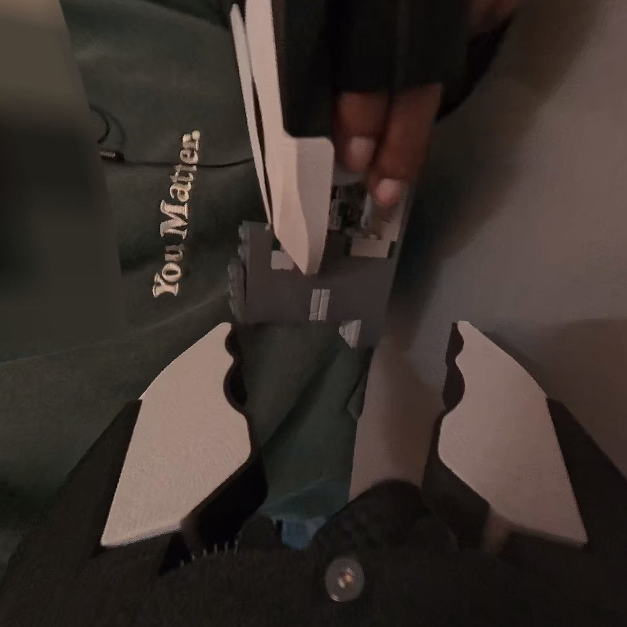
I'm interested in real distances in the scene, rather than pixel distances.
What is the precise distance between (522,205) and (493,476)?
0.480ft

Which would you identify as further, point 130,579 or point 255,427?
point 255,427

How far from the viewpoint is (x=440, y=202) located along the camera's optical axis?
222 millimetres

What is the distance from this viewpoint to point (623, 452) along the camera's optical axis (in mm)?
99

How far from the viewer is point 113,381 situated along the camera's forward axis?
8.75 inches

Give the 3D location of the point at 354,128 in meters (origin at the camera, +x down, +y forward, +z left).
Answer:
(-0.058, 0.112, -0.014)

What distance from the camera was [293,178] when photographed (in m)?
0.11

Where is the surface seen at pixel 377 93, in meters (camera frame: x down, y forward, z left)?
(-0.064, 0.104, -0.020)

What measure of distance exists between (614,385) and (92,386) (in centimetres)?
26.9

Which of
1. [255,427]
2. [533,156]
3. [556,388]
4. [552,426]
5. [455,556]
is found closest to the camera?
[455,556]

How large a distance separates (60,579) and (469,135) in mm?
256

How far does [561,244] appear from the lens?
5.37 inches

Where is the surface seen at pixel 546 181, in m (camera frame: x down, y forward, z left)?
(-0.060, 0.151, -0.108)

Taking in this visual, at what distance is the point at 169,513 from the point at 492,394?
0.08 meters

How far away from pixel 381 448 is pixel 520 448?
0.17 m

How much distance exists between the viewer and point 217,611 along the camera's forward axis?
4.4cm

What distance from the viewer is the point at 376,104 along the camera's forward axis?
107 millimetres

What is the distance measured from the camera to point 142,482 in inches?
2.67

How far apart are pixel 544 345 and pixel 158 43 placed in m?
0.31

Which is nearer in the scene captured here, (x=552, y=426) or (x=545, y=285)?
(x=552, y=426)

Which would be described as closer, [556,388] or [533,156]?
[556,388]

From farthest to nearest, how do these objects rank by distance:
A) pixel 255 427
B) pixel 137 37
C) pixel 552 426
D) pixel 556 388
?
pixel 137 37, pixel 255 427, pixel 556 388, pixel 552 426

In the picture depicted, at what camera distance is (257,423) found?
235 mm
